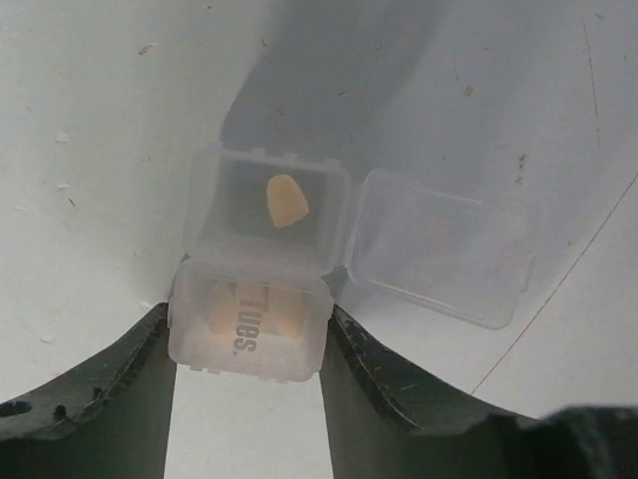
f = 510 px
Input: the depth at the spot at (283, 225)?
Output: ~14.6 centimetres.
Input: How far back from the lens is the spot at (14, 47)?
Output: ~12.8 centimetres.
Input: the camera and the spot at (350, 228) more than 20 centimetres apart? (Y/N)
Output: N.
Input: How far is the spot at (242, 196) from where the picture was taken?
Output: ~14.3 centimetres.
